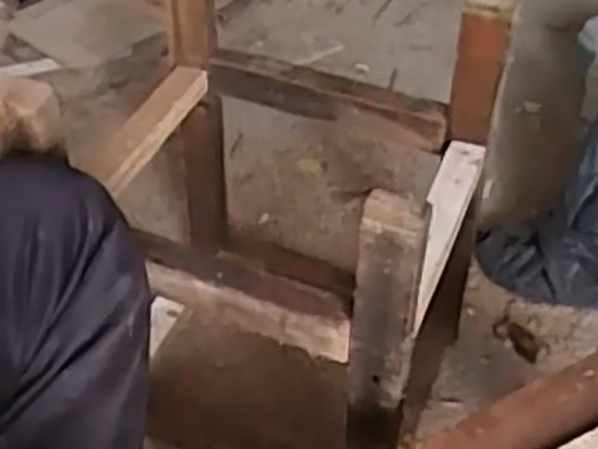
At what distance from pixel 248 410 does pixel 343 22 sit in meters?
0.549

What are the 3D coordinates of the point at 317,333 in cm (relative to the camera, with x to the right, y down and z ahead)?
(1.0, 6.2, 53.4)

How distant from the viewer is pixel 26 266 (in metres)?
0.457

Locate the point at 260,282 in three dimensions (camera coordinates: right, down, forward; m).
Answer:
(-0.022, 0.033, 0.542)

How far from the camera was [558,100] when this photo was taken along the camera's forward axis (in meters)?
1.027

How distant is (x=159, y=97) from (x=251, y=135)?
329mm

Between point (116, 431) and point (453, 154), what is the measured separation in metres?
0.305

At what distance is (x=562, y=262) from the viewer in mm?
834

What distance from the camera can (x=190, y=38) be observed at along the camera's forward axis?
0.690m

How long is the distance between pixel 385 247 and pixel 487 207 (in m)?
0.524

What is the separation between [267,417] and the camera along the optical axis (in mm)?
773

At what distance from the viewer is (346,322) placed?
20.69 inches

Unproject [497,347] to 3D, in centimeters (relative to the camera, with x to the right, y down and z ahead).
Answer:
(17.3, 10.7, 82.3)

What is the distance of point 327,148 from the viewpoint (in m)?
0.983

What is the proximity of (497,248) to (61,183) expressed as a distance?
496 mm

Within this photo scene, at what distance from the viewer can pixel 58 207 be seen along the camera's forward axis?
0.478 metres

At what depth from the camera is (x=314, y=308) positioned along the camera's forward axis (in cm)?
52.8
